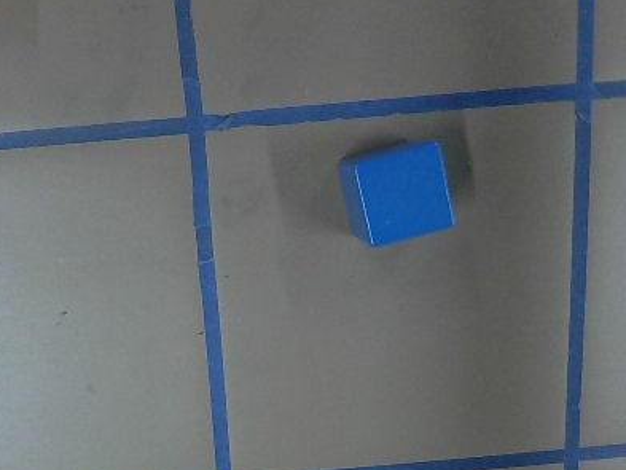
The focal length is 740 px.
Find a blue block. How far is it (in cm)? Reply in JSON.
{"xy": [394, 187], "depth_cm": 40.9}
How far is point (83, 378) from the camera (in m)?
0.483
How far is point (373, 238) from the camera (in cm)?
41.5
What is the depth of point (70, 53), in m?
0.436
